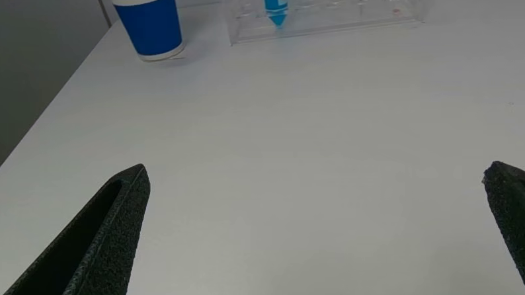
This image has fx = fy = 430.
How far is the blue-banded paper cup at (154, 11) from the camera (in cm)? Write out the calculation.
Actual size ≈ 6.3 cm
Edges: (120, 18), (176, 8)
Apparent size = √((176 - 120)² + (18 - 8)²) = 57 px
Depth = focal length · actual size / apparent size = 430 · 6.3 / 57 = 47.5 cm
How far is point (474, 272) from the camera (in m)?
0.245
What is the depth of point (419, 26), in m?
0.495
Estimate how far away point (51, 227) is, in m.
0.319
